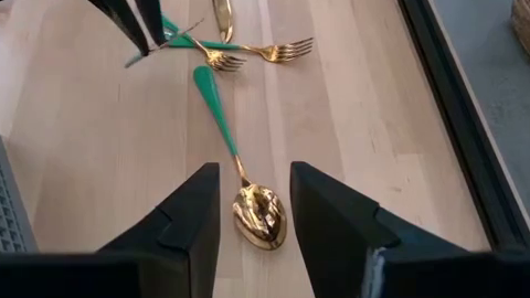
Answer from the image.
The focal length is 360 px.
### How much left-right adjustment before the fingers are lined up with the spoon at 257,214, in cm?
1.9 cm right

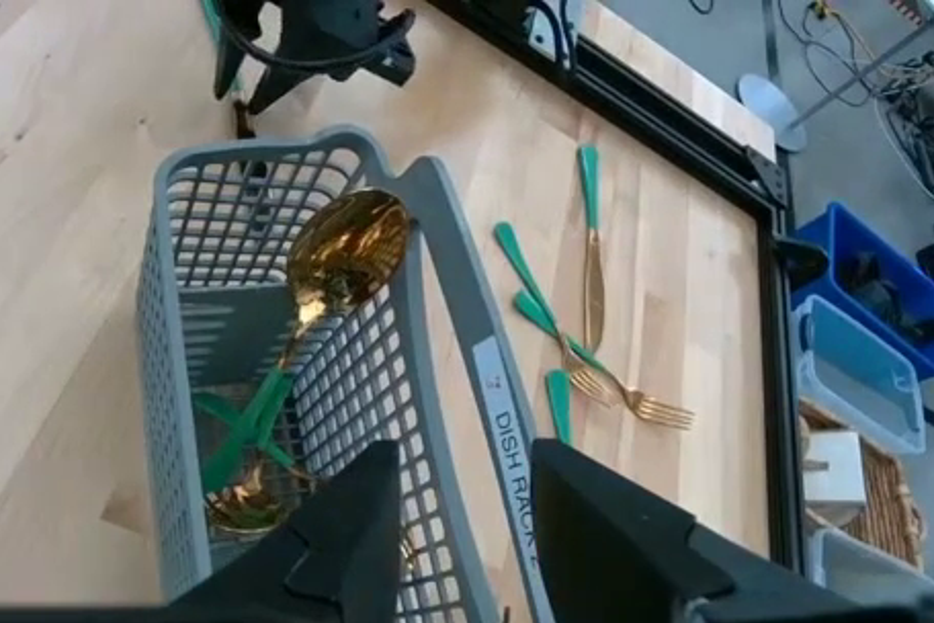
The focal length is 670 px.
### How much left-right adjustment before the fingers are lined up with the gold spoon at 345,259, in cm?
3.3 cm left

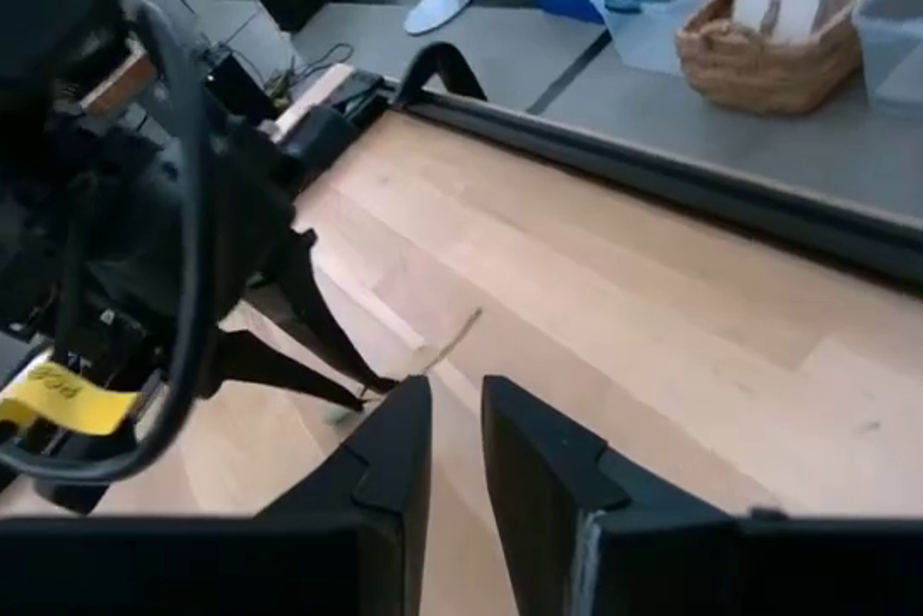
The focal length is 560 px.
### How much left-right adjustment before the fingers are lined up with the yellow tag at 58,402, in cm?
9.0 cm left

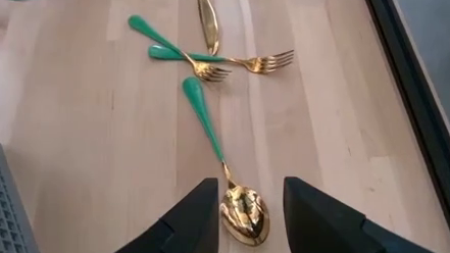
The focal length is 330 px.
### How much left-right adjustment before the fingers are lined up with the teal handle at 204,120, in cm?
2.6 cm left

